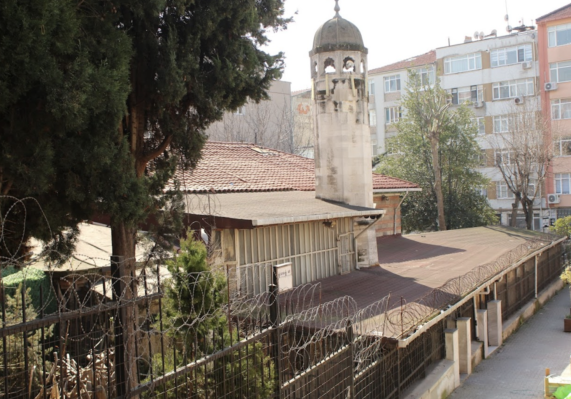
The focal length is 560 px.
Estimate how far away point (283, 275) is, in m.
6.133
